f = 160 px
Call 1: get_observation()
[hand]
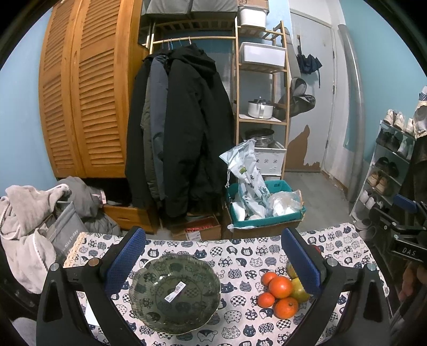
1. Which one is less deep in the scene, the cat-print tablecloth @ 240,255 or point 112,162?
the cat-print tablecloth @ 240,255
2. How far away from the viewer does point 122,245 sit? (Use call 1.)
83 millimeters
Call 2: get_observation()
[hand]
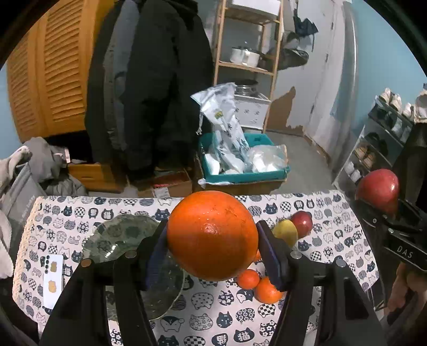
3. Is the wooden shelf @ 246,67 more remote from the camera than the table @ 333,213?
yes
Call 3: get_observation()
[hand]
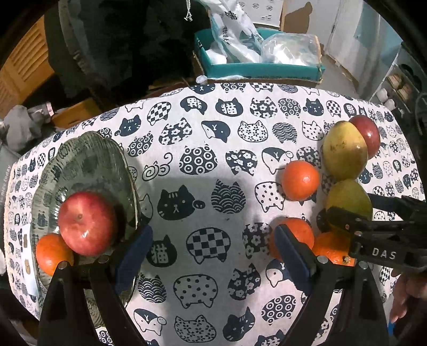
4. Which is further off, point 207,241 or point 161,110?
point 161,110
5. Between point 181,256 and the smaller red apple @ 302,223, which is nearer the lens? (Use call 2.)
point 181,256
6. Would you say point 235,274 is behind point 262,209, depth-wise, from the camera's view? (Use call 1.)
no
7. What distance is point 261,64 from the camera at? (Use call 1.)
639 millimeters
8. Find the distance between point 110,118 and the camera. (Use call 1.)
620 millimeters
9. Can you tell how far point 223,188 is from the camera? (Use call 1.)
798 millimeters
